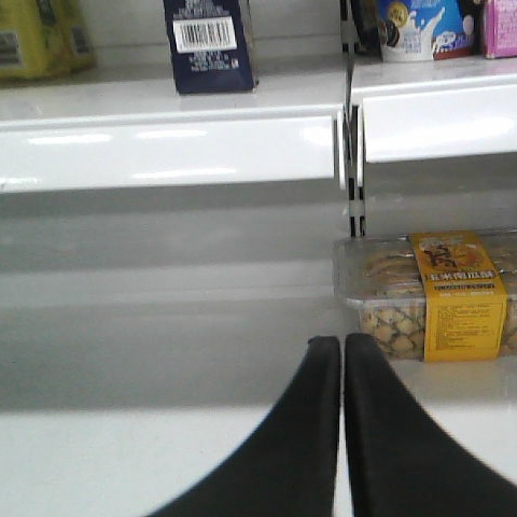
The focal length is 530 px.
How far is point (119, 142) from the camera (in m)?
0.246
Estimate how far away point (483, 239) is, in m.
0.593
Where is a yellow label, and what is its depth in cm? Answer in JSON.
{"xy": [464, 290], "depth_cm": 48.5}
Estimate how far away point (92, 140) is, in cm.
24.6
